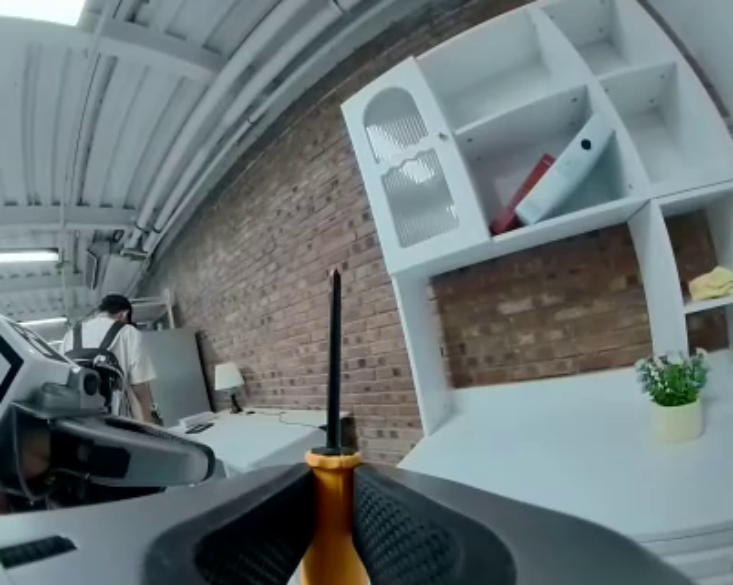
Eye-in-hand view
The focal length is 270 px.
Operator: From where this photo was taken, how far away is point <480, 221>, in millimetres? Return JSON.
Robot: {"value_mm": 682}
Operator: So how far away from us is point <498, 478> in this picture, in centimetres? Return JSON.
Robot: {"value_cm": 46.7}
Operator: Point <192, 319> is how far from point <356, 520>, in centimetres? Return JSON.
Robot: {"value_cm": 278.4}
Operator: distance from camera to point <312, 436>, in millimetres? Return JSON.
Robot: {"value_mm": 1071}
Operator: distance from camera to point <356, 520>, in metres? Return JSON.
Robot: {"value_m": 0.089}
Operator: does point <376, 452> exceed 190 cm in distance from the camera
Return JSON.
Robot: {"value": false}
